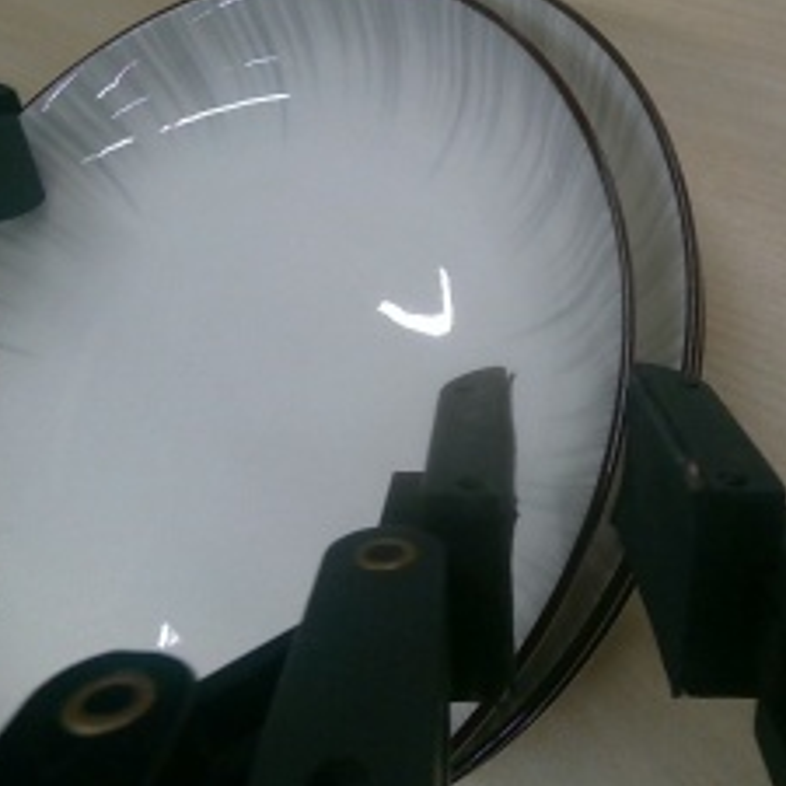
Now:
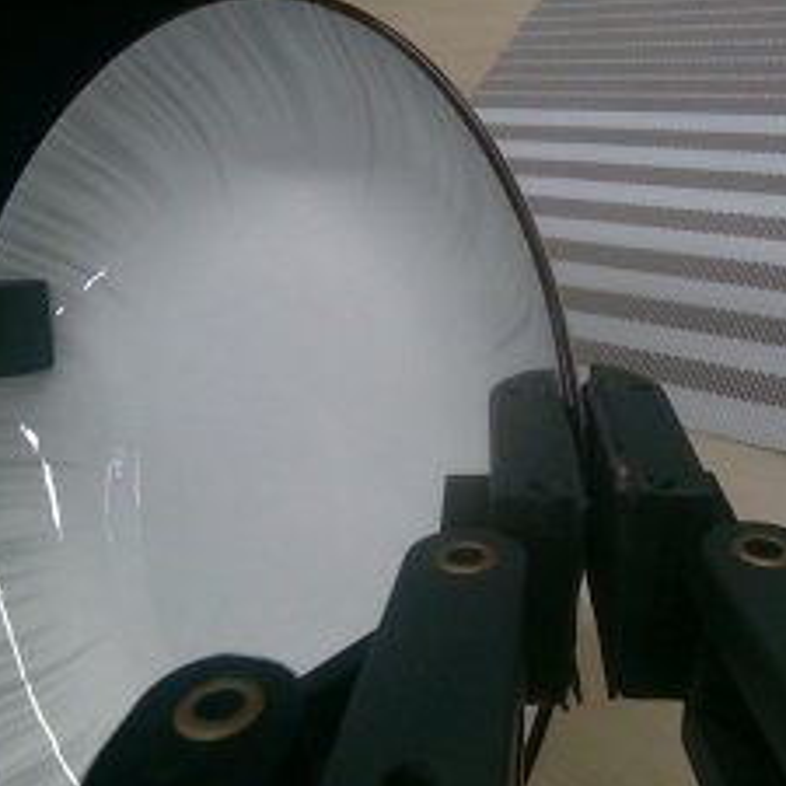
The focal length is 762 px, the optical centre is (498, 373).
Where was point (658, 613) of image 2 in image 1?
on the gripper
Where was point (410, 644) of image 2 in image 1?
on the gripper
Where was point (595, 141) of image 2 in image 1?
out of view
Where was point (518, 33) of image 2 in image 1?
out of view
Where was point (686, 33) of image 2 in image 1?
out of view
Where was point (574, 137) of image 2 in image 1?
out of view
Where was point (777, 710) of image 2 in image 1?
on the gripper
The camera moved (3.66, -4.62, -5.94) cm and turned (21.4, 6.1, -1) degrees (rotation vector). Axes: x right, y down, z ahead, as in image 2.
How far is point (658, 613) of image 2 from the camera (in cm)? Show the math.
Match in image 1: it moves with the camera, so can't triangulate
Depth ≈ 7.6 cm
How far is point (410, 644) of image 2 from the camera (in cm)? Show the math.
Match in image 1: it moves with the camera, so can't triangulate
Depth ≈ 5.8 cm
